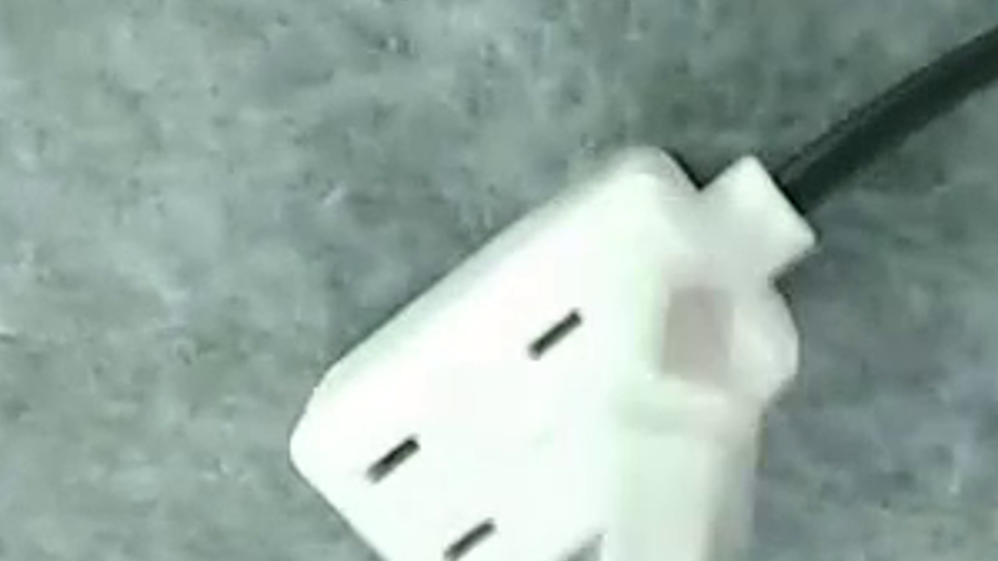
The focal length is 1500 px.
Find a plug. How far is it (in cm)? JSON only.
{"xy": [452, 439], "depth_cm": 15.7}
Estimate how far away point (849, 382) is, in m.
0.17
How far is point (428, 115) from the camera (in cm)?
16.1
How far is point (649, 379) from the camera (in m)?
0.15
